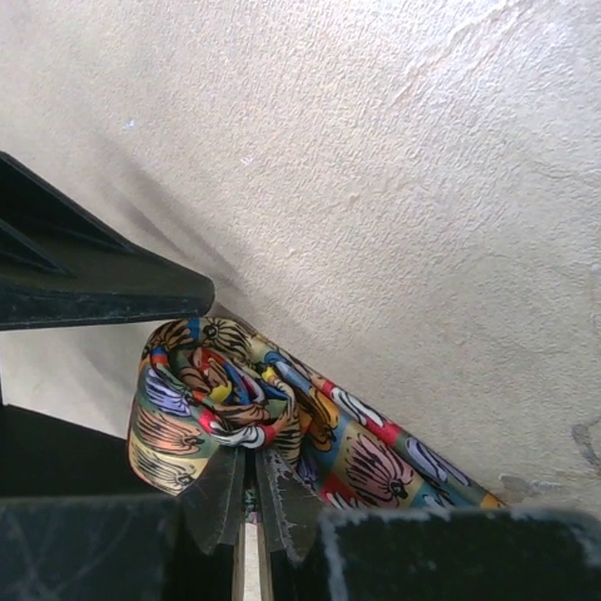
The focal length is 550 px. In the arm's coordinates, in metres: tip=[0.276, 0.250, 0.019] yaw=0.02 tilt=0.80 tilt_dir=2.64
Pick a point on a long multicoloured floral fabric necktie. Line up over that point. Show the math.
Long multicoloured floral fabric necktie: pixel (228, 393)
Going straight down, the gripper lands at: (296, 413)
Gap right in the image ≈ -0.009 m
Gap up in the image ≈ 0.011 m
Image right, in the arm's axes = (cos(yaw), sin(yaw)) = (cos(0.02), sin(0.02)) = (1.000, 0.020)
Image up, in the arm's axes = (-sin(yaw), cos(yaw)) = (-0.020, 1.000)
Move = gap right × image right + gap up × image up = -0.009 × (1.000, 0.020) + 0.011 × (-0.020, 1.000) = (-0.009, 0.011) m
New position = tip + move = (0.276, 0.250) + (-0.009, 0.011) = (0.267, 0.261) m
Distance to move = √((-0.009)² + 0.011²) = 0.014 m
Already lined up (within 0.02 m)? 0.014 < 0.02, so yes
